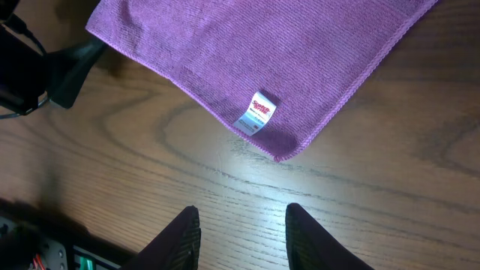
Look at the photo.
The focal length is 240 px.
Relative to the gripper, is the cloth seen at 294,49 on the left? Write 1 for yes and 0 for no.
0
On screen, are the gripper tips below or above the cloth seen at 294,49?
below
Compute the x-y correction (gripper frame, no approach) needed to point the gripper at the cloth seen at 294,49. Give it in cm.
right 4.3 cm, then up 5.2 cm
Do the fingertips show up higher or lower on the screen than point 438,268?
higher
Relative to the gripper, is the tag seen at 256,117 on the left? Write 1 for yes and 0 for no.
0
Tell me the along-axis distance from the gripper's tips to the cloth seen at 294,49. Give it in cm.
12.6 cm
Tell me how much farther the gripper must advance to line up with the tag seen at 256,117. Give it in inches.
4.8 in
